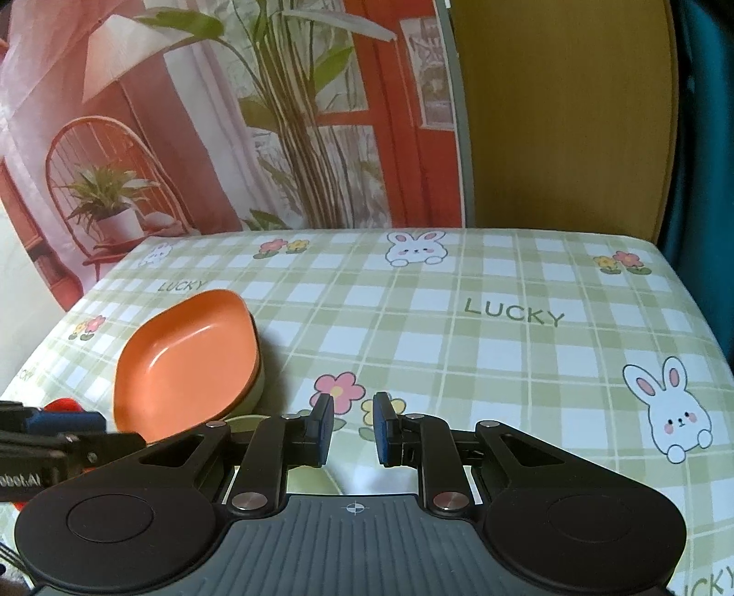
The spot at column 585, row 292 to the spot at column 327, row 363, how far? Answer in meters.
approximately 0.26 m
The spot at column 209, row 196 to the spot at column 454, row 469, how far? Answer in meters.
approximately 0.63 m
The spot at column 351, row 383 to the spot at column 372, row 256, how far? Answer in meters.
approximately 0.19 m
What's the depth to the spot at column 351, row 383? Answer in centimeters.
approximately 27 cm
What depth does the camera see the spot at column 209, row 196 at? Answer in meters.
approximately 0.57 m
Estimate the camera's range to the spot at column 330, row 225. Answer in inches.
approximately 22 in
